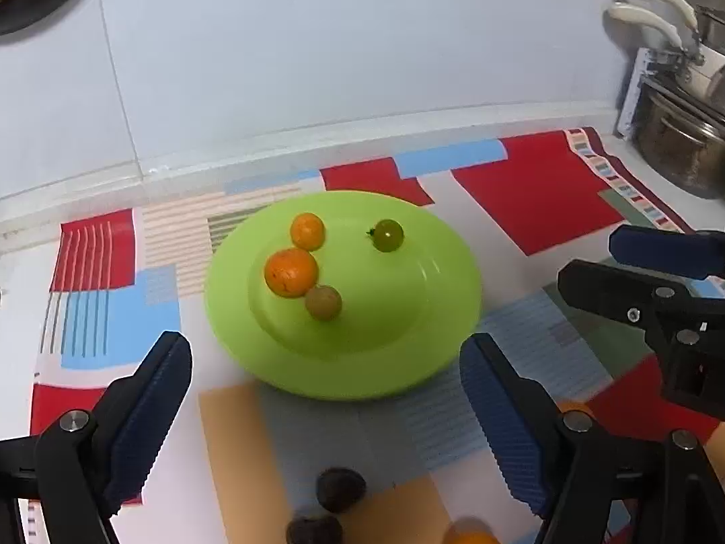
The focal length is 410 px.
Which of the orange at (290, 271) or the green plate at (410, 311) would a compact lightbox more easily hold for photographing?
Answer: the orange
If told to leave out the wider object, which of the orange at (290, 271) or the green plate at (410, 311) would you keep?
Answer: the orange
